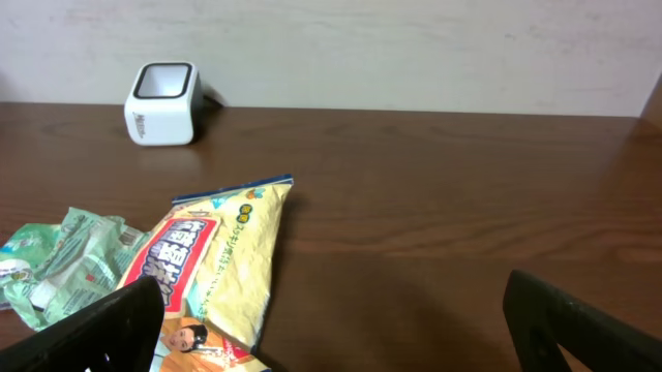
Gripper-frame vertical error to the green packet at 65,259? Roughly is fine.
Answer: down: 8 cm
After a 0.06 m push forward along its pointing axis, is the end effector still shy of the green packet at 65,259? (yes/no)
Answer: yes
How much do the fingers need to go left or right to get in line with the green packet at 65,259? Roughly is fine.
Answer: left: 20 cm
